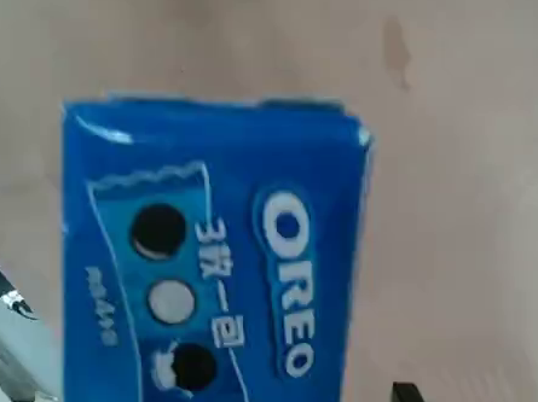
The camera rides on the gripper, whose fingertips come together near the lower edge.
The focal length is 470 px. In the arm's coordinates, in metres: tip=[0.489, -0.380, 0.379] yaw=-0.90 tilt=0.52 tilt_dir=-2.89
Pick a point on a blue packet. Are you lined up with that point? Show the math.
Blue packet: at (217, 281)
Going straight down, the gripper lands at: (369, 77)
Offset right in the image ~ 0.006 m, after correcting for the viewing angle (in raw pixels, the point is left of the landing spot)
Offset up in the image ~ 0.077 m, after correcting for the viewing angle (in raw pixels, the point is below the landing spot)
Image right, in the arm's axes = (cos(yaw), sin(yaw)) = (cos(-0.90), sin(-0.90)) = (0.622, -0.783)
Image up, in the arm's axes = (-sin(yaw), cos(yaw)) = (0.783, 0.622)
Move = offset right * image right + offset up * image up = 0.006 * (0.622, -0.783) + 0.077 * (0.783, 0.622) = (0.064, 0.043) m
New position = tip + move = (0.489, -0.380) + (0.064, 0.043) = (0.553, -0.337) m
Length of the move = sqrt(0.064**2 + 0.043**2) = 0.077 m
Lined up (within 0.02 m)? 0.077 >= 0.02, so no
